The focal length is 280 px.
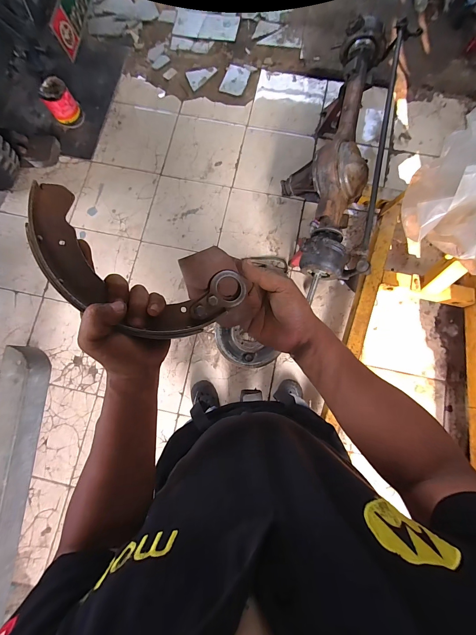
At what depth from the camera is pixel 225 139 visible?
60.92 inches

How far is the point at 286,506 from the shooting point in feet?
0.710

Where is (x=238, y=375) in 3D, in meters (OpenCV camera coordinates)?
(0.001, 0.283, 1.350)

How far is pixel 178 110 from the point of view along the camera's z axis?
1.563m

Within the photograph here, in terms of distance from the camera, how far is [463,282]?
1.286 m

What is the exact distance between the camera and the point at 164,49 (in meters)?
1.623

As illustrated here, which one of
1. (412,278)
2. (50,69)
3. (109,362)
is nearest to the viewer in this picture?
(109,362)

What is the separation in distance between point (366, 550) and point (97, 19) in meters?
2.624

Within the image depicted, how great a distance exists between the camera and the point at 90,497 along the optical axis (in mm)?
284

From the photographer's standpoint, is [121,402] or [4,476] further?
[4,476]

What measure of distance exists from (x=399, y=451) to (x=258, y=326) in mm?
205

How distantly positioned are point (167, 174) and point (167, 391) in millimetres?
1169

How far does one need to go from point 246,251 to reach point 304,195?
38.5cm

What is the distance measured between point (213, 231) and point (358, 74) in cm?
91.5

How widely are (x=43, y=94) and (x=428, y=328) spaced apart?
231.6 cm

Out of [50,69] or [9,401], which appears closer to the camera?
[9,401]

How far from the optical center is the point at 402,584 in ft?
0.488

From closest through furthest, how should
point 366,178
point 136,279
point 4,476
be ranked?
1. point 4,476
2. point 366,178
3. point 136,279

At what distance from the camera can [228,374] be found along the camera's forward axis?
1.350 meters

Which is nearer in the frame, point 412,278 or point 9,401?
point 9,401

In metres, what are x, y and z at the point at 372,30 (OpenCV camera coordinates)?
(0.567, -1.215, 1.167)

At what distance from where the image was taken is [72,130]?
5.071 ft

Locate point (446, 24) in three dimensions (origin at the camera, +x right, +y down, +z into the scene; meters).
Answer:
(1.177, -1.656, 1.559)
